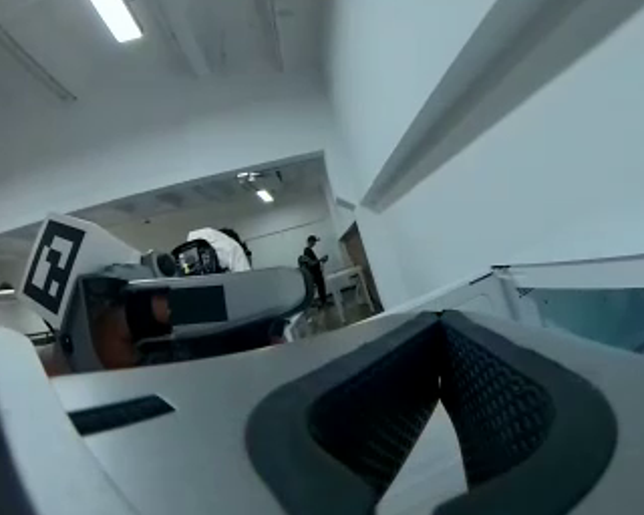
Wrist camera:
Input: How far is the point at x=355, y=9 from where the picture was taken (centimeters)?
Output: Maybe 127.7 cm.
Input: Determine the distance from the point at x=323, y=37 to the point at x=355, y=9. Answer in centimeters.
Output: My estimate is 134.5 cm.
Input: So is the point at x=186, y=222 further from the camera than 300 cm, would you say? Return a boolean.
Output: true
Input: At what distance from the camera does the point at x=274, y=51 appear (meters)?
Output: The depth is 2.724 m.
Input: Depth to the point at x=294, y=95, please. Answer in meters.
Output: 3.031 m.
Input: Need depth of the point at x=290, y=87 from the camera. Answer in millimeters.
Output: About 3026 mm.
